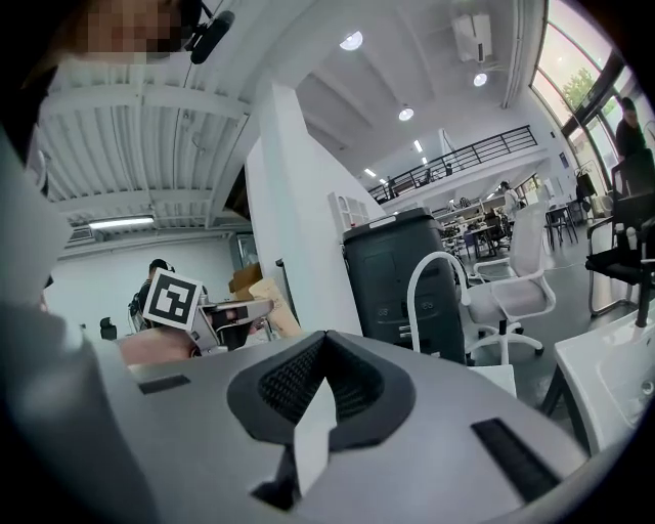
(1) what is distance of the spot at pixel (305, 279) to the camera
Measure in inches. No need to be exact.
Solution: 26
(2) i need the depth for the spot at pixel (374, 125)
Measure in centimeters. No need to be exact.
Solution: 451
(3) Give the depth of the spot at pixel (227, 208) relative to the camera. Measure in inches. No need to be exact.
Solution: 99
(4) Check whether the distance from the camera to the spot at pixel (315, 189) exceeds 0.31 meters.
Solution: Yes
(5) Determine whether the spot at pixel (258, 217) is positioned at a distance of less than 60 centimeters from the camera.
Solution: No
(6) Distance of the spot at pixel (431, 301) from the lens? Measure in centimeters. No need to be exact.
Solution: 66
